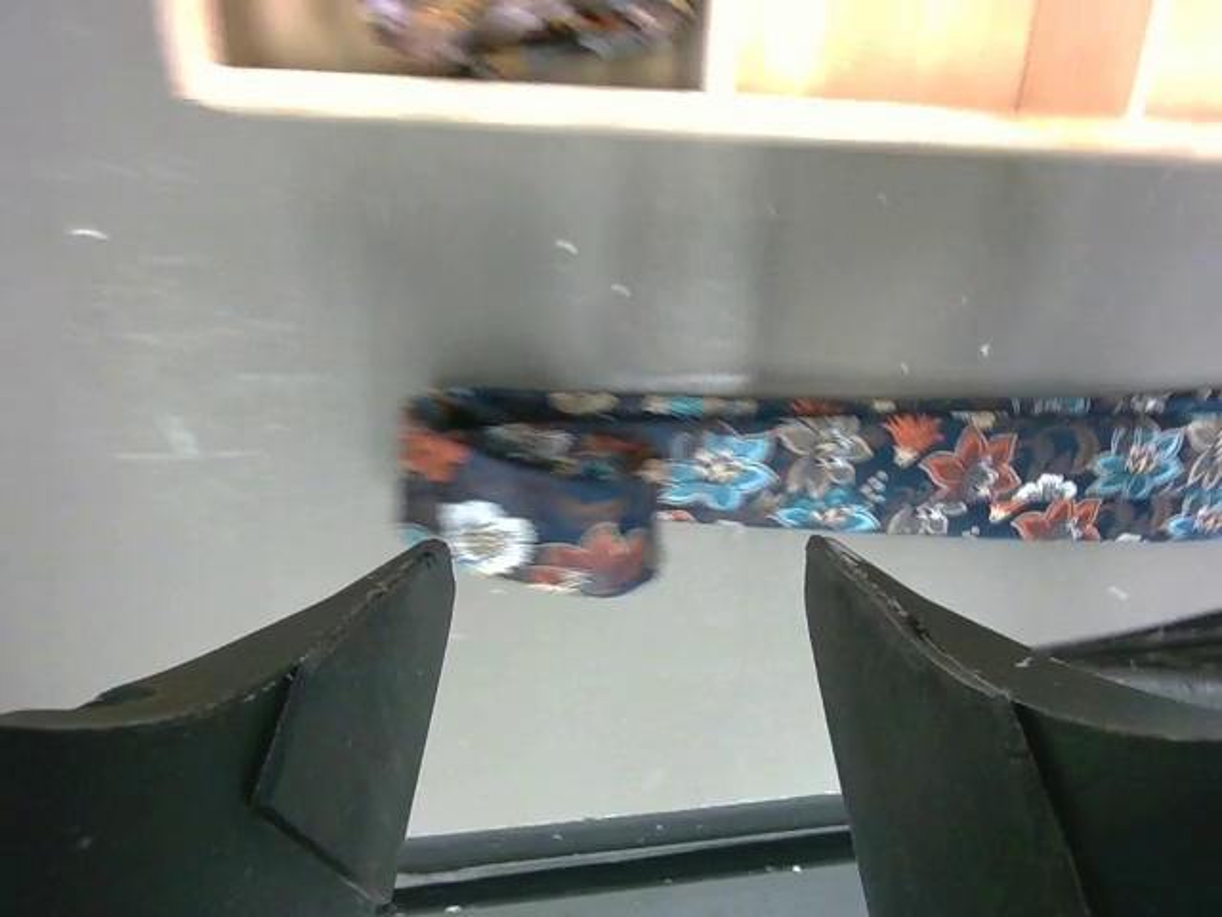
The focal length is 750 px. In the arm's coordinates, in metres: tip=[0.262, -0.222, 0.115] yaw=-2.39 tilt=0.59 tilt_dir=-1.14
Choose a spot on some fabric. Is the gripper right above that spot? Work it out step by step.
Fabric: pixel (545, 488)
Going straight down, the gripper lands at: (595, 489)
Offset right in the image ≈ -0.013 m
Offset up in the image ≈ 0.000 m
Image right, in the arm's axes = (cos(yaw), sin(yaw)) = (cos(-2.39), sin(-2.39)) = (-0.731, -0.683)
Image up, in the arm's axes = (-sin(yaw), cos(yaw)) = (0.683, -0.731)
Move = offset right · image right + offset up · image up = -0.013 · (-0.731, -0.683) + 0.000 · (0.683, -0.731) = (0.010, 0.009) m
New position = tip + move = (0.262, -0.222) + (0.010, 0.009) = (0.272, -0.213) m
Distance to move = √(0.010² + 0.009²) = 0.013 m
Lined up (within 0.02 m)? 0.013 < 0.02, so yes
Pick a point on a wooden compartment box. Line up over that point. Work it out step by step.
Wooden compartment box: pixel (1100, 77)
Going straight down, the gripper lands at: (595, 489)
Offset right in the image ≈ 0.138 m
Offset up in the image ≈ 0.098 m
Image right, in the arm's axes = (cos(yaw), sin(yaw)) = (cos(-2.39), sin(-2.39)) = (-0.731, -0.683)
Image up, in the arm's axes = (-sin(yaw), cos(yaw)) = (0.683, -0.731)
Move = offset right · image right + offset up · image up = 0.138 · (-0.731, -0.683) + 0.098 · (0.683, -0.731) = (-0.034, -0.166) m
New position = tip + move = (0.262, -0.222) + (-0.034, -0.166) = (0.228, -0.388) m
Distance to move = √((-0.034)² + (-0.166)²) = 0.169 m
Lined up to begin with (within 0.02 m)? 0.169 ≥ 0.02, so no
